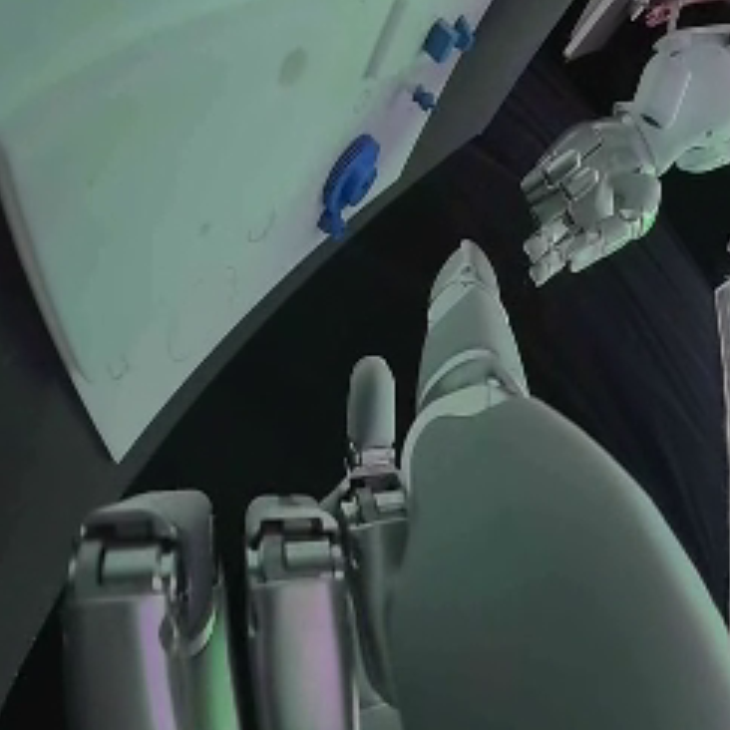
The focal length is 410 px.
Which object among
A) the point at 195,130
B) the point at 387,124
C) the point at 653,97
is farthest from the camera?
the point at 387,124

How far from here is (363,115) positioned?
0.296 meters

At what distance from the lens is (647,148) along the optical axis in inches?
10.94

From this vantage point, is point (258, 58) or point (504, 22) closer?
point (258, 58)

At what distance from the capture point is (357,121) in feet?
0.970

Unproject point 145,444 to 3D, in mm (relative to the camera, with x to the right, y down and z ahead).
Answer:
(-178, 44, 302)

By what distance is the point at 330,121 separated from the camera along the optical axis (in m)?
0.263

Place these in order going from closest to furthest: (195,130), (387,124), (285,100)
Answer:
1. (195,130)
2. (285,100)
3. (387,124)

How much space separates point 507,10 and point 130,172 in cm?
40.9

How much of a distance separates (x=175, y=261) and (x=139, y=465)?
168mm

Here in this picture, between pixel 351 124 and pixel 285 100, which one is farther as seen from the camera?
pixel 351 124

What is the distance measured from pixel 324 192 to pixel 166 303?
153 mm

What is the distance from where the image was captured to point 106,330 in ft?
0.608

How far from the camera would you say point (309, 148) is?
0.868 ft

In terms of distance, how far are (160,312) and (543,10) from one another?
1.848 feet

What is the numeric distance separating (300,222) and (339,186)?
1.54 inches

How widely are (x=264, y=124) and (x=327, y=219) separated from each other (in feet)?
0.493

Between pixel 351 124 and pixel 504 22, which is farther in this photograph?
pixel 504 22

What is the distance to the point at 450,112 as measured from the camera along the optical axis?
0.492 m

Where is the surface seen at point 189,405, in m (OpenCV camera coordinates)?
(-0.158, 0.024, 0.351)

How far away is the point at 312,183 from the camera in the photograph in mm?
306

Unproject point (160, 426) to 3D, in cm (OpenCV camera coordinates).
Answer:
(-16.9, 3.4, 31.3)

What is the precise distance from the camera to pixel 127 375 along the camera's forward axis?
0.227 meters
